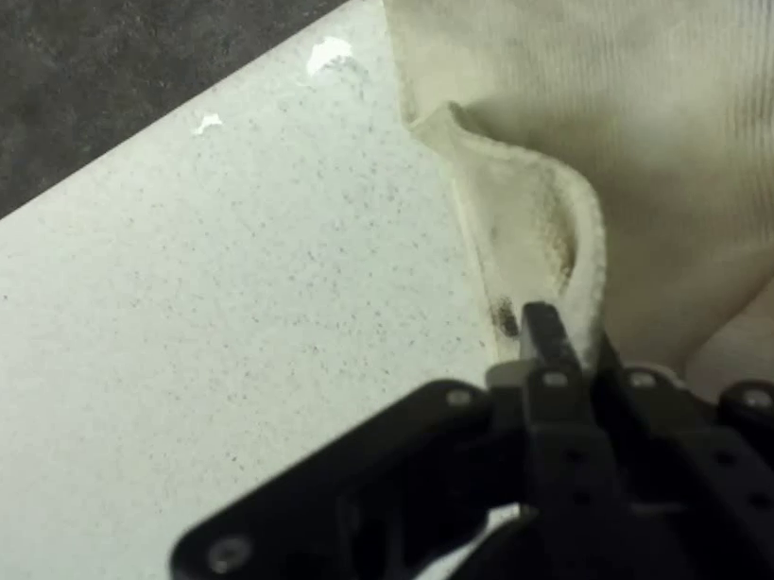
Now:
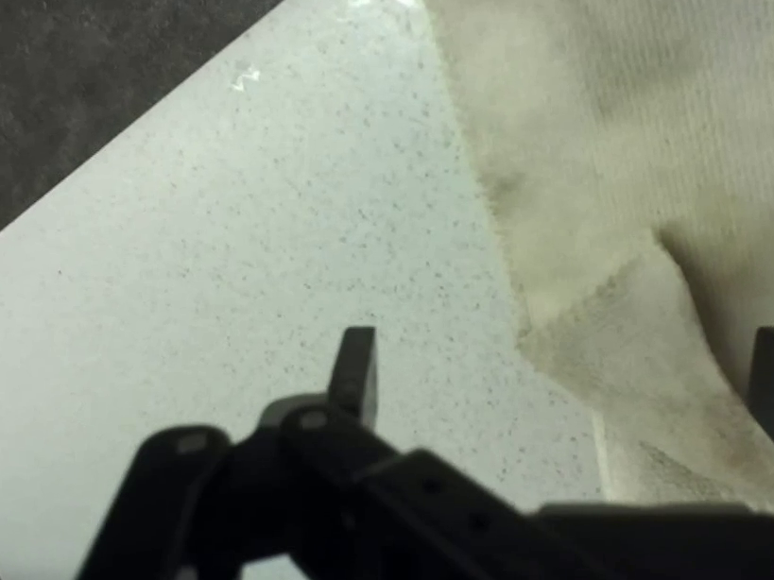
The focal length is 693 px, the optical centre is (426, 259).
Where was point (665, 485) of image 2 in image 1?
hidden
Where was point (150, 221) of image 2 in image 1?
[105, 252]
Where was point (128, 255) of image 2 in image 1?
[79, 283]
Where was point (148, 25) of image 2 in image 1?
[96, 51]
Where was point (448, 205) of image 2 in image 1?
[389, 252]
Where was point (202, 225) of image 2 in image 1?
[157, 258]
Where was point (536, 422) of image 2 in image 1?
hidden
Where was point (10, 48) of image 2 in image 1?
out of view
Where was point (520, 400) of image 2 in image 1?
hidden
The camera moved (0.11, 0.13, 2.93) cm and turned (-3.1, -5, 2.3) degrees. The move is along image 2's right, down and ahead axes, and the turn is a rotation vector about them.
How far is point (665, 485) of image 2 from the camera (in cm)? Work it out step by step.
Same point in image 1: hidden, so can't triangulate
Depth by eye ≈ 21.3 cm
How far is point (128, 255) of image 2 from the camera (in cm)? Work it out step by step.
Same point in image 1: (79, 283)
Lens distortion: small
Corrected for the turn = (79, 283) rotated by (3.1, 5, -2.3) degrees = (152, 257)
Disparity in x = 152 - 128 = 24 px
Pixels from centre = 152 - 426 = -274 px
Depth = (focal length * move right - pixels from centre * move ahead) / disparity = (693 * 0.11 - (-274) * 2.93) / 24 = (76.23 - (-802.82)) / 24 = 879.05 / 24 = 36.6 cm
